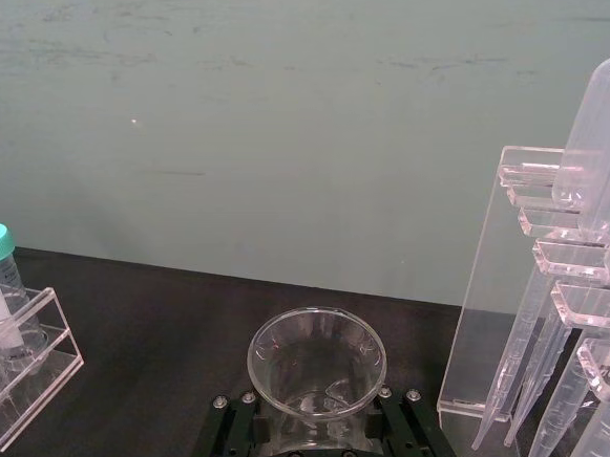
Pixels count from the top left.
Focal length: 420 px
<question>What depth would a depth sensor at the camera report for the spot at (x=491, y=182), in mm? Just the number.</question>
<answer>582</answer>
<question>the depth at the spot at (x=271, y=103), in mm? Just the number.</question>
<answer>588</answer>
<question>From this vantage point, how far off is the spot at (x=530, y=332), in mm? Just the number.</question>
<answer>193</answer>
<question>Camera-wise, the spot at (x=0, y=318) or the spot at (x=350, y=11), which is closer?</question>
<answer>spot at (x=0, y=318)</answer>
<question>Do you think the spot at (x=589, y=33) or the spot at (x=210, y=164) is closer to the camera?</question>
<answer>spot at (x=589, y=33)</answer>
